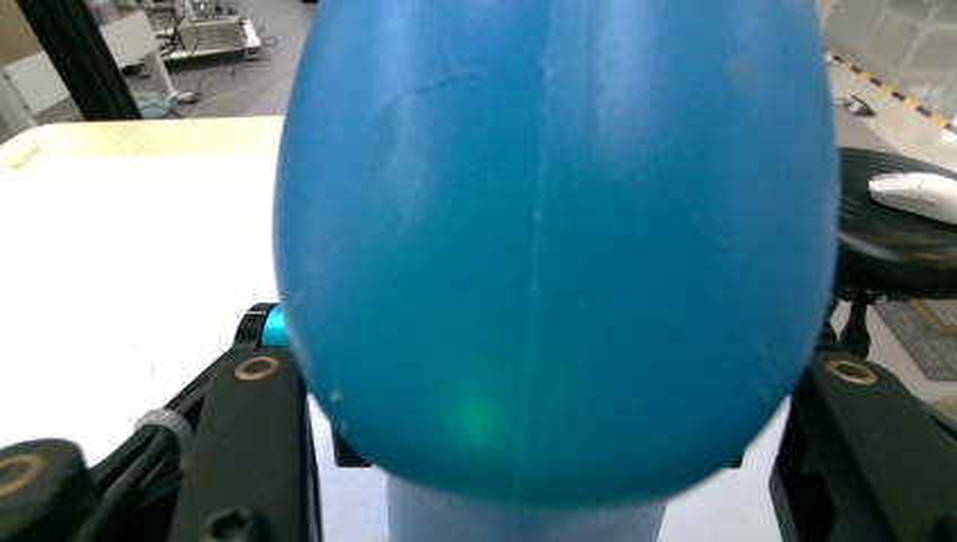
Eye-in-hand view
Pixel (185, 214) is 0.000 meters above the work surface.
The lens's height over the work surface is 0.172 meters.
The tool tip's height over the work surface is 0.094 meters.
